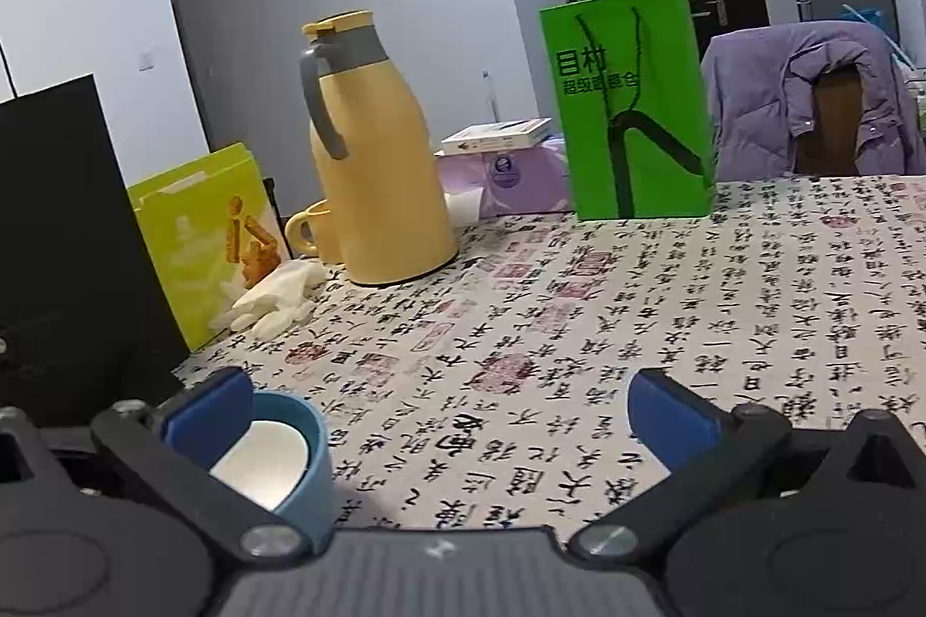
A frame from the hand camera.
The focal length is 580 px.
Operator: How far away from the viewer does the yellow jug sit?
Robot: ~63.5 cm
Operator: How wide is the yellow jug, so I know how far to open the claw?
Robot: ~13.7 cm
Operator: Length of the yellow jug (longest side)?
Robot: ~31.9 cm
